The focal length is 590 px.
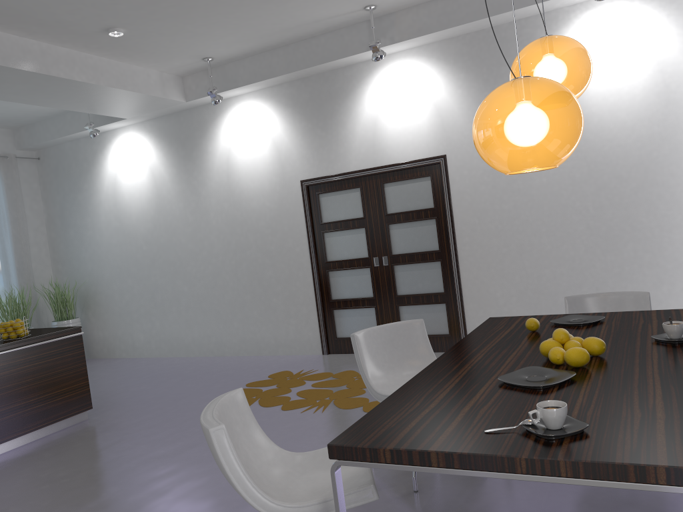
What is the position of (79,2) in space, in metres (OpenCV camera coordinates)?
(-2.11, -2.04, 4.76)

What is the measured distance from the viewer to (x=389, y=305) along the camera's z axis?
654 cm

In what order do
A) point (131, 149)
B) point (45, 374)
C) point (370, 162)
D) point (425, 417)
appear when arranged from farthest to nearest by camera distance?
point (131, 149), point (370, 162), point (45, 374), point (425, 417)

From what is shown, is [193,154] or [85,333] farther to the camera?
[85,333]

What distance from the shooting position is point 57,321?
27.5 ft

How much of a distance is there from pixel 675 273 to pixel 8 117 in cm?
820

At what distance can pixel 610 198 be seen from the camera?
5.40m

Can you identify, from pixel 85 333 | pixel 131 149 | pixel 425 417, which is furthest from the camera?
pixel 85 333

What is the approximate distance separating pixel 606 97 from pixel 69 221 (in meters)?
7.34

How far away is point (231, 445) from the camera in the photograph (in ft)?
6.63

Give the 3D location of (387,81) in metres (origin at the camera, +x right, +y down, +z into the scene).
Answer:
(0.49, -1.85, 6.28)

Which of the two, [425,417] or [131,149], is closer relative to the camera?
[425,417]

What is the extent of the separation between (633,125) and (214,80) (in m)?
4.52

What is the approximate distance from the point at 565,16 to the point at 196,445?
488 centimetres

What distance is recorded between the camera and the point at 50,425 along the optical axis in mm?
5004

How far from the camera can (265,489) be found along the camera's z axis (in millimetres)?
2164

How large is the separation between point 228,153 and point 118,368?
3172mm

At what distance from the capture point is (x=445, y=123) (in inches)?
238

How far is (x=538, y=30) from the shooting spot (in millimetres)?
5551

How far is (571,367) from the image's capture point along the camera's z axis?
7.36 feet

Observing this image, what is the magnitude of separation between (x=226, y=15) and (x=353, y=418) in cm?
373

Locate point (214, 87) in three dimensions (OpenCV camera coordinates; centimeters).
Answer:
(-141, -188, 657)
